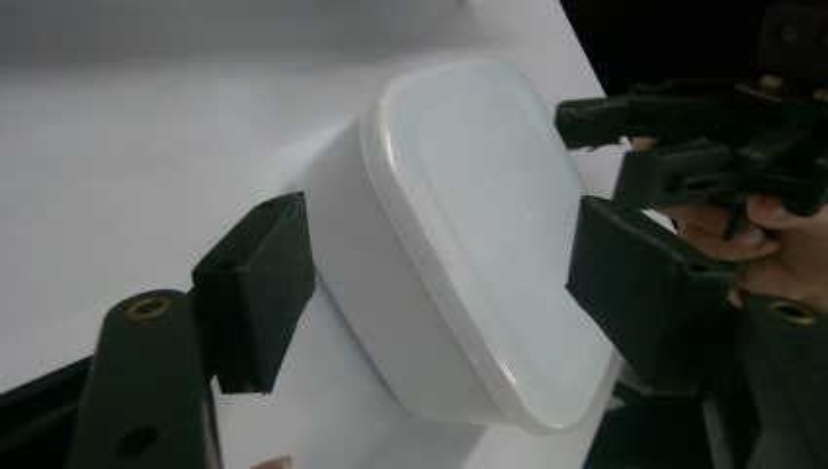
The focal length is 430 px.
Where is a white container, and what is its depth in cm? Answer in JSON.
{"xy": [444, 188], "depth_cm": 12.1}
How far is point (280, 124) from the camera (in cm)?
16.9
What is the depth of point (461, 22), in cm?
30.6
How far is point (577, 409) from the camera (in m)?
0.134
